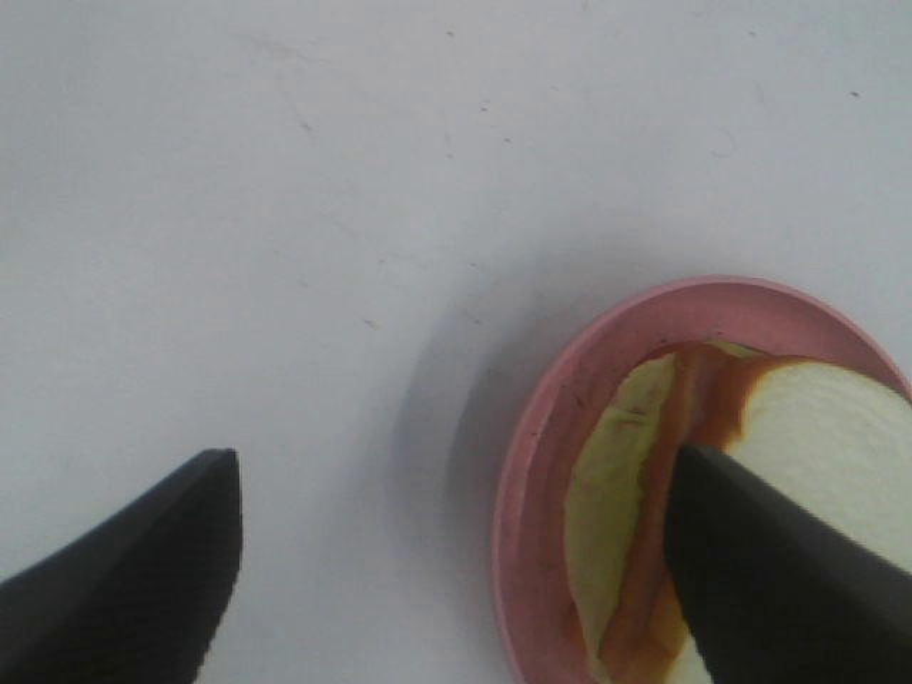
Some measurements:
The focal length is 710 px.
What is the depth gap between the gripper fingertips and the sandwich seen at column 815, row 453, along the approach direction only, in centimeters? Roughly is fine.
I'd say 13 cm.

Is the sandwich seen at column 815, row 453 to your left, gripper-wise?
no

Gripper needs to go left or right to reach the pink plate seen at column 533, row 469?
My answer: right.

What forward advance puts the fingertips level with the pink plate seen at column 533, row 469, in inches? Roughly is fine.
5 in or so.

